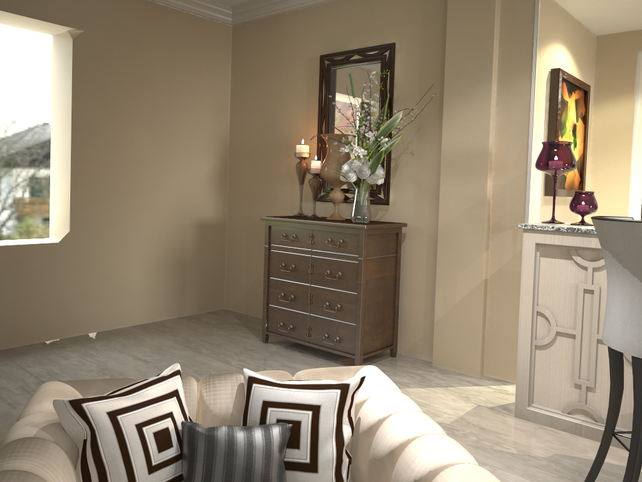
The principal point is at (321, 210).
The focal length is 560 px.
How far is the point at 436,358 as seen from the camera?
3.19 metres

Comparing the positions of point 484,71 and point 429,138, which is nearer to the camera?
point 484,71

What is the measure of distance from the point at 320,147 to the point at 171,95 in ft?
3.86

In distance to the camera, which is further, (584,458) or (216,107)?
(216,107)

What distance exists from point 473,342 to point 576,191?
1011mm

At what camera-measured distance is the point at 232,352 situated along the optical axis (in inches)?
131

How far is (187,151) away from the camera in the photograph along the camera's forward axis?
163 inches

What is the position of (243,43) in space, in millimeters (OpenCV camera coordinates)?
(-603, -1304, 4323)

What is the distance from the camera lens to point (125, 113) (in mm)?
3750

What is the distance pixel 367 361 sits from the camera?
127 inches

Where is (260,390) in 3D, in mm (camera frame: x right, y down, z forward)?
(-131, 387, 1203)

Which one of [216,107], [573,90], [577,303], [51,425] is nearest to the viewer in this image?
[51,425]

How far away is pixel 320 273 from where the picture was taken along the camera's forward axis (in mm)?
3249

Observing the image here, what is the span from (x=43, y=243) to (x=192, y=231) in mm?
1098

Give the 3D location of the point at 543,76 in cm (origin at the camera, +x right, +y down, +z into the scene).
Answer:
(119, -72, 297)

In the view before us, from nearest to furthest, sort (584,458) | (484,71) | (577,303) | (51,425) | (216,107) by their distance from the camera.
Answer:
(51,425)
(584,458)
(577,303)
(484,71)
(216,107)

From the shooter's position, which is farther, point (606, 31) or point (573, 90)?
point (606, 31)

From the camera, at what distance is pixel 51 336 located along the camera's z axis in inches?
136

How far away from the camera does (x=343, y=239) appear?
3134 millimetres

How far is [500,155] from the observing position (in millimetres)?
2991

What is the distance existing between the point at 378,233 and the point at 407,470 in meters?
2.19

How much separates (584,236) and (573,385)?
0.64 m

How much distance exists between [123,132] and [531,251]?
2.70 meters
